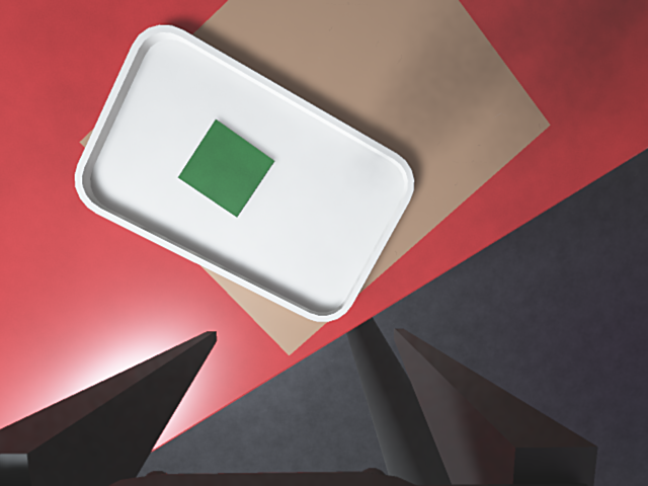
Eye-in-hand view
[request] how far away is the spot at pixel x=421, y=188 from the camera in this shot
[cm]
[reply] roughly 23 cm
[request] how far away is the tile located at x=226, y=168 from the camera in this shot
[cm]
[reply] roughly 22 cm
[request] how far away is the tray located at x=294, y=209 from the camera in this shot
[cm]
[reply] roughly 23 cm
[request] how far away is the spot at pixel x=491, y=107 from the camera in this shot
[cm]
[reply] roughly 23 cm
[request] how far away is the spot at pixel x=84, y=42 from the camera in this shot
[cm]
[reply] roughly 21 cm
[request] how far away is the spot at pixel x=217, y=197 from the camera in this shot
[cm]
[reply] roughly 22 cm
